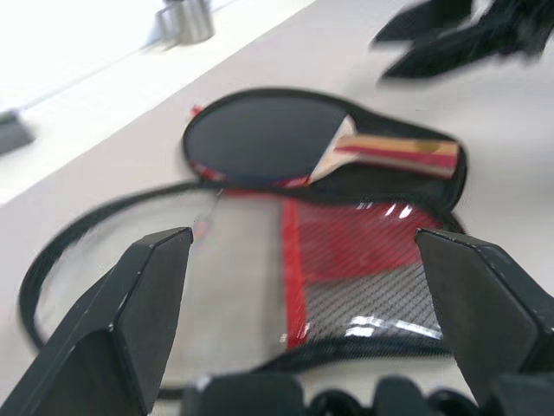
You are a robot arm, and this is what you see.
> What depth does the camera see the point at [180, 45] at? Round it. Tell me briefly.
In camera coordinates, the point at [180, 45] has a depth of 73 cm.
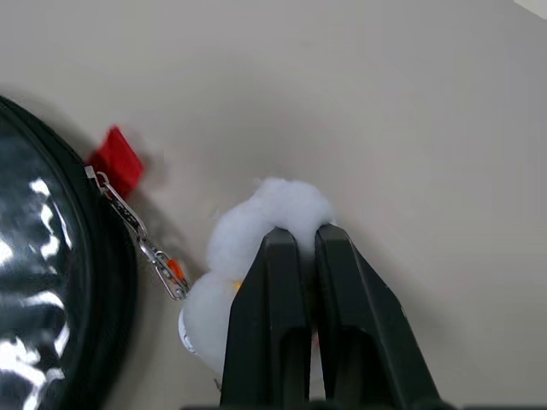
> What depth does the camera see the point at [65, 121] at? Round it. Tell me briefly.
In camera coordinates, the point at [65, 121] has a depth of 13 cm.
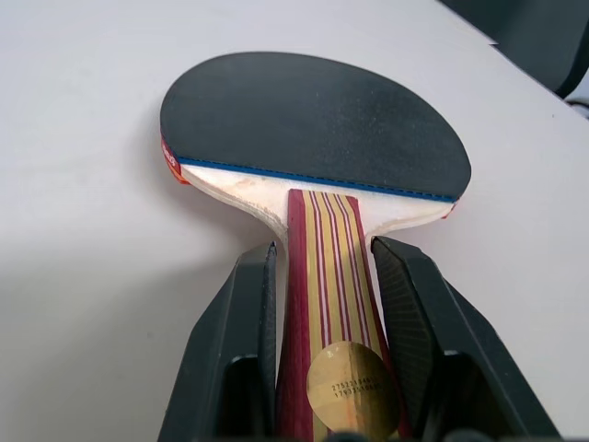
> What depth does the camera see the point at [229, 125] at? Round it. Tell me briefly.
In camera coordinates, the point at [229, 125] has a depth of 14 cm.
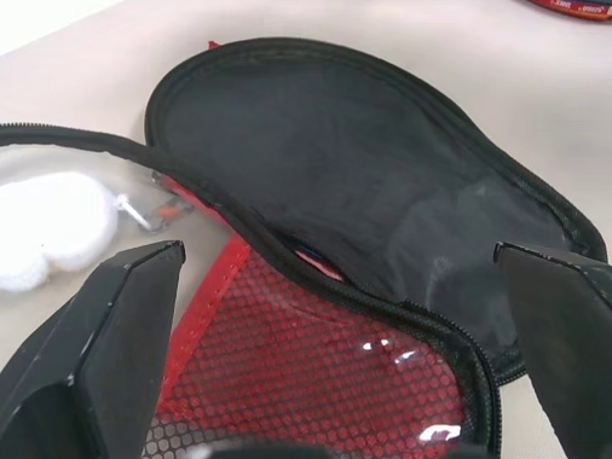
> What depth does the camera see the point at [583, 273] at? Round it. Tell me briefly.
In camera coordinates, the point at [583, 273] has a depth of 8 cm.
